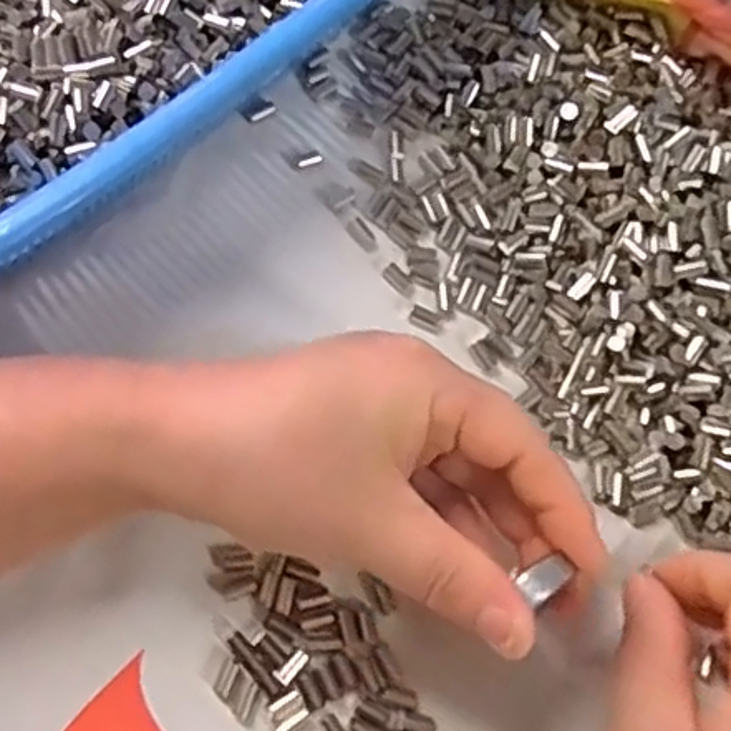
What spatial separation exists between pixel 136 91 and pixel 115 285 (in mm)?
69

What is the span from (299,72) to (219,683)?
21.9cm

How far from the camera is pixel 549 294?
0.345 meters

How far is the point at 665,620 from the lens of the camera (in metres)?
0.292

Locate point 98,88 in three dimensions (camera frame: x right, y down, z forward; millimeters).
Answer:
(-90, -93, 295)

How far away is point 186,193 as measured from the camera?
33.3 cm

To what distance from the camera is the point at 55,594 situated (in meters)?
0.294

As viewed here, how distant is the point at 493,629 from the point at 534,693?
0.072 m

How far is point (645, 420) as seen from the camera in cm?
34.4

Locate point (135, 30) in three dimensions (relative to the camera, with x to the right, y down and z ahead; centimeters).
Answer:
(-8.0, -11.7, 30.5)

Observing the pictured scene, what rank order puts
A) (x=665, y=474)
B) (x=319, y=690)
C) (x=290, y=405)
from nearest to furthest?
1. (x=290, y=405)
2. (x=319, y=690)
3. (x=665, y=474)

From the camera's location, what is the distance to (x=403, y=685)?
0.306 metres

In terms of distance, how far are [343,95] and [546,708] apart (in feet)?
0.725

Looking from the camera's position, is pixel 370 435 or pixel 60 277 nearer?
pixel 370 435

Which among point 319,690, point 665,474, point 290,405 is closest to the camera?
point 290,405

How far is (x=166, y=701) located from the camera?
0.294 metres

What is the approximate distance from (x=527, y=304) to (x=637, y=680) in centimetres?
12.5

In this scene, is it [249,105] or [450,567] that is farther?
[249,105]

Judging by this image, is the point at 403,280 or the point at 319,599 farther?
the point at 403,280

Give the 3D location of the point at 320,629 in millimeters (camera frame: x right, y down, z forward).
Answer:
(-15, 81, 305)

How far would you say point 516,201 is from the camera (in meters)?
0.350

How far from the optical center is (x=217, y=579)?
30.4 centimetres

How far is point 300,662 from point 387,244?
0.473 ft
